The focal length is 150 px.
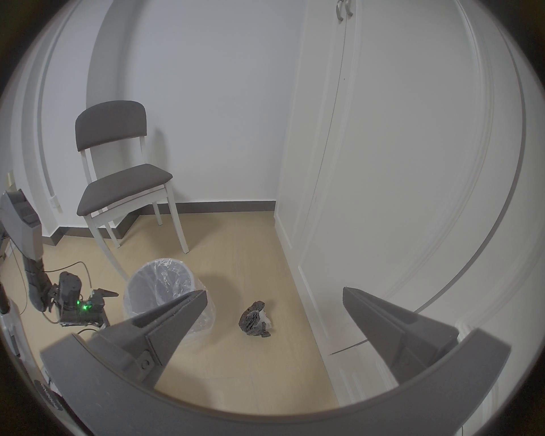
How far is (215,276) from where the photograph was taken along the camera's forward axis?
0.657 metres

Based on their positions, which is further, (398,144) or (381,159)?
(381,159)

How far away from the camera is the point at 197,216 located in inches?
40.10

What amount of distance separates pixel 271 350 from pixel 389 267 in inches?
19.51

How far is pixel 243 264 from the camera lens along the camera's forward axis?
29.11 inches

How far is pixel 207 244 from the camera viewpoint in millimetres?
817

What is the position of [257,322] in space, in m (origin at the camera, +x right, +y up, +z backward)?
(-0.049, -0.332, -0.411)

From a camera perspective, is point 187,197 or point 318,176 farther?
point 187,197

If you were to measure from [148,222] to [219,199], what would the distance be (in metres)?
0.565

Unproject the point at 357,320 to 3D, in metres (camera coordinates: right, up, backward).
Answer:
(0.051, -0.061, -0.070)

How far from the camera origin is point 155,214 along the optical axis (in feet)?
2.724

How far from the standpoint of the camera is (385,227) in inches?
8.66

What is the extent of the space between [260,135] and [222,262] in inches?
30.85

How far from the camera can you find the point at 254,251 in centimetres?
82.7

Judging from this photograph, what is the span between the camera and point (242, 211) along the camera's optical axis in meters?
1.137

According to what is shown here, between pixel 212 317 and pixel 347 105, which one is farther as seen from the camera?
pixel 212 317

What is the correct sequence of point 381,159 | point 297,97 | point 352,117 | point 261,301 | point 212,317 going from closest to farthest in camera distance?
point 381,159 < point 352,117 < point 212,317 < point 261,301 < point 297,97

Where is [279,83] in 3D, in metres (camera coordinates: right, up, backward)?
(0.041, 0.802, -0.679)

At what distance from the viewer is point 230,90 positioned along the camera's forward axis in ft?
2.153

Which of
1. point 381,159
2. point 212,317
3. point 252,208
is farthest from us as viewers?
point 252,208

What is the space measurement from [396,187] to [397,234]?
3.03 inches

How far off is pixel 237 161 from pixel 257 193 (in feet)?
0.891

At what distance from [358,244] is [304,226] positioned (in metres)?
0.266
